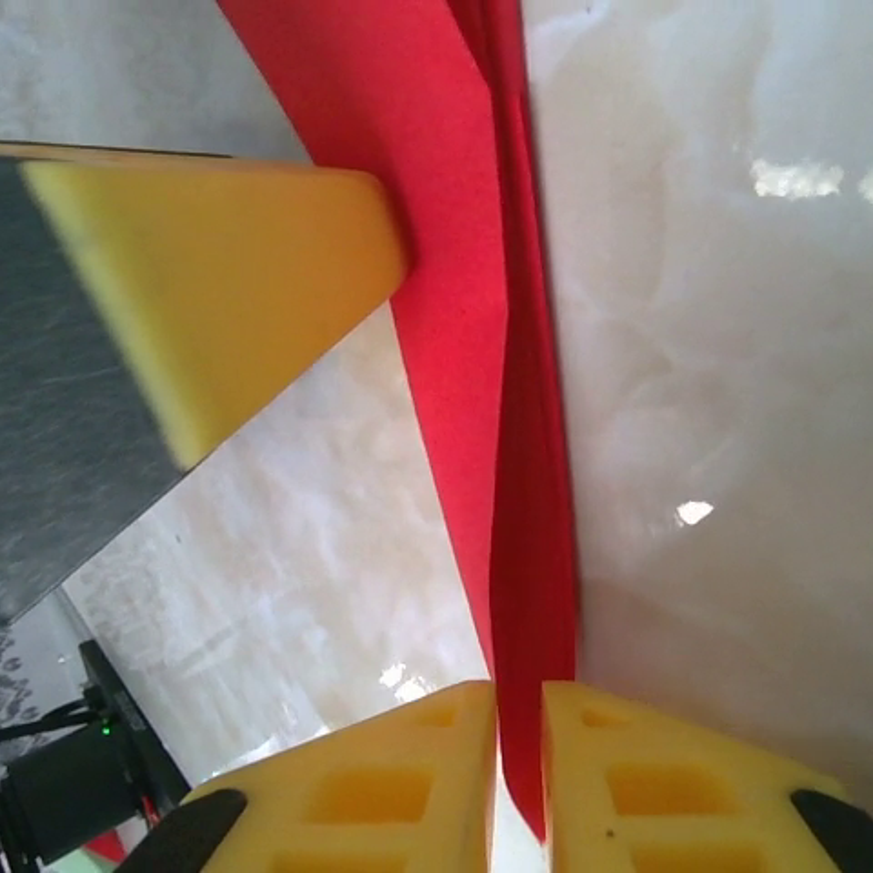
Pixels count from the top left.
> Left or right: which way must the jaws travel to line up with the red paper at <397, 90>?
Left.
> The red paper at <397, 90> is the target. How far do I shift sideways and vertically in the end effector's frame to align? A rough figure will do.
1 cm left, 7 cm up.
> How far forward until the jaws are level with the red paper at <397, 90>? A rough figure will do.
3 cm.
